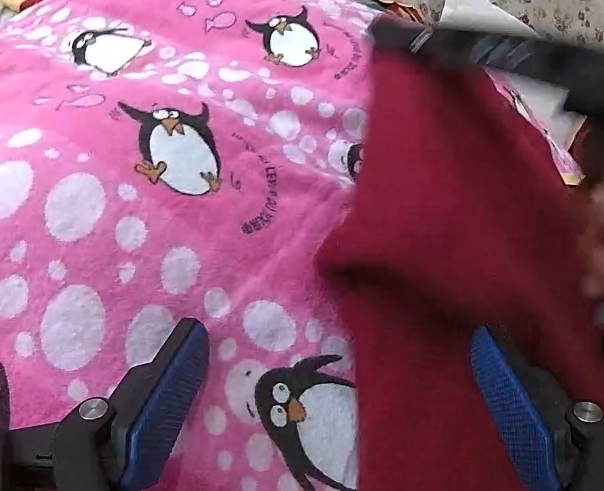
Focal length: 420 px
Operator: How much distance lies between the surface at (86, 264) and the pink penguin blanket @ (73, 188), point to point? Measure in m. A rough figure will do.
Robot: 0.03 m.
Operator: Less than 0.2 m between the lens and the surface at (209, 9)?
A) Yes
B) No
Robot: B
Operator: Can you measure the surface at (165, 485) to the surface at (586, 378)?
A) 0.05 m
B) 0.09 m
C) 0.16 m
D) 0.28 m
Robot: C
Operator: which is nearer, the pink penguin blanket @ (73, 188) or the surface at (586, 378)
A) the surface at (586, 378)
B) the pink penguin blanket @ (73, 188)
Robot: B
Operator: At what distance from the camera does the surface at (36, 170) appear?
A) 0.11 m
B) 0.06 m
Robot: A
